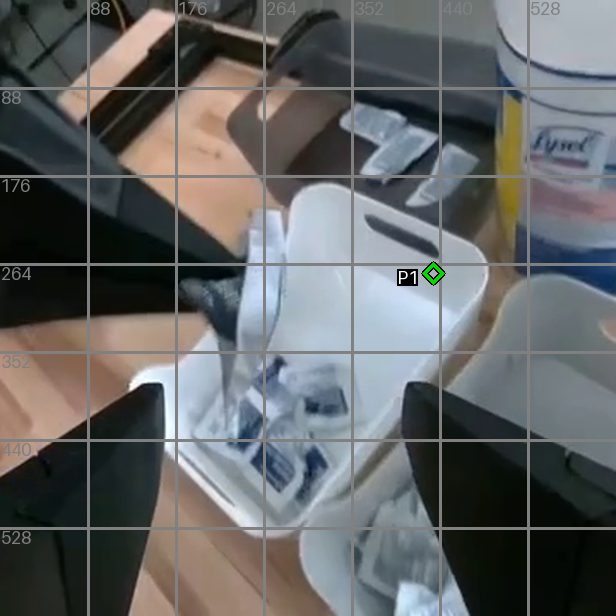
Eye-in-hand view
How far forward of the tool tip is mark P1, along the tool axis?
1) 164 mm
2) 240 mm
2

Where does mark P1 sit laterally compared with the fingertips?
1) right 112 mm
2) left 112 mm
1

